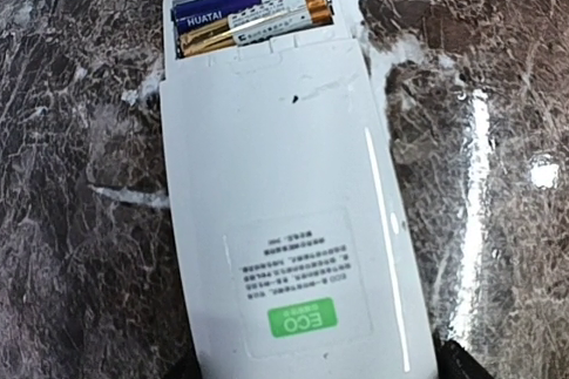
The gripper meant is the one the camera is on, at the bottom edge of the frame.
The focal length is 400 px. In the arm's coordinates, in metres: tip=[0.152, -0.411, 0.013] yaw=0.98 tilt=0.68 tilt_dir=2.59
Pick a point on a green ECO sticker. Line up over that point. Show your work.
Green ECO sticker: pixel (310, 316)
Spot straight below the gripper: (324, 366)
Offset right in the picture: about -0.003 m
Offset up in the picture: about 0.015 m
Picture right, in the arm's axes = (cos(yaw), sin(yaw)) = (cos(0.98), sin(0.98)) = (0.557, 0.830)
Picture up, in the arm's axes = (-sin(yaw), cos(yaw)) = (-0.830, 0.557)
Move = offset right * picture right + offset up * picture up = -0.003 * (0.557, 0.830) + 0.015 * (-0.830, 0.557) = (-0.014, 0.006) m
Goal = tip + move = (0.152, -0.411) + (-0.014, 0.006) = (0.138, -0.405) m
Distance to move = sqrt((-0.014)^2 + 0.006^2) = 0.015 m
Lined up to begin with (within 0.02 m)? 0.015 < 0.02, so yes
